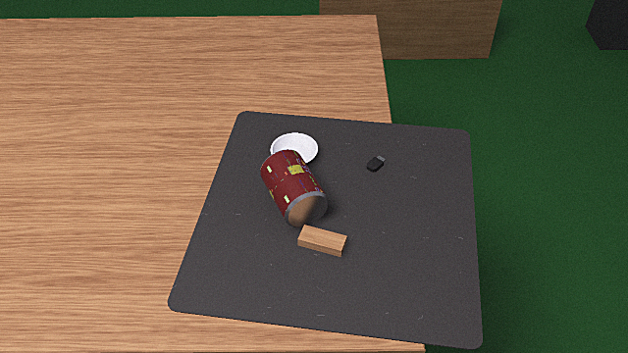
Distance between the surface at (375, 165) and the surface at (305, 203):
17.9 centimeters
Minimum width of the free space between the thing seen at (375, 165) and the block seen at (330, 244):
15.5 centimeters
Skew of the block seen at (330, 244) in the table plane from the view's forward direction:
70°
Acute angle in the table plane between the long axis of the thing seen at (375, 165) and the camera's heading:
42°
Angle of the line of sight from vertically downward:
44°
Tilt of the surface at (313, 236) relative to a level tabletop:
0°
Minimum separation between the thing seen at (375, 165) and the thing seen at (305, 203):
10.8 centimeters
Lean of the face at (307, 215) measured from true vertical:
0°
